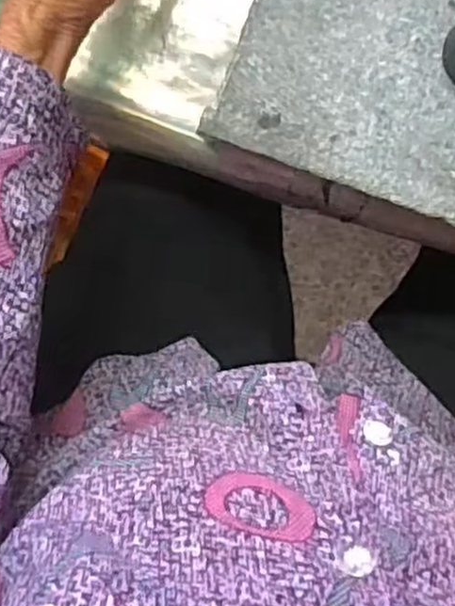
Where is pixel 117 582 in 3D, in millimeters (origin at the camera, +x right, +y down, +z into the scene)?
(-32, 82, 226)

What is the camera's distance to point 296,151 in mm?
327

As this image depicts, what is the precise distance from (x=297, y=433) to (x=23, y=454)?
164mm

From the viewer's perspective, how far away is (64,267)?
1.618ft

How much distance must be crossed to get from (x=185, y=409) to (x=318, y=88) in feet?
0.56

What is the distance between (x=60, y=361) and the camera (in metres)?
0.49

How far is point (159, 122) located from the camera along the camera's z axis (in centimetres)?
38.4

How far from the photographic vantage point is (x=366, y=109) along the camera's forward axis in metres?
0.33

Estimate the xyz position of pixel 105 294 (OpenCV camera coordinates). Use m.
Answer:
(-0.083, -0.008, 0.495)

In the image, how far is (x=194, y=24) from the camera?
1.232ft

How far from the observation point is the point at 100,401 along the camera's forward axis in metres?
0.41

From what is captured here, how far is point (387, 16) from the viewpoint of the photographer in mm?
319

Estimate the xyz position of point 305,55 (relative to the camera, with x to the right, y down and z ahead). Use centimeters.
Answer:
(3.7, -11.8, 32.1)

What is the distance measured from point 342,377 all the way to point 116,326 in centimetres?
16.8

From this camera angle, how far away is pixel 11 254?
29.2 centimetres

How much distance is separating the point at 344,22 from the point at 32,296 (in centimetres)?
18.9
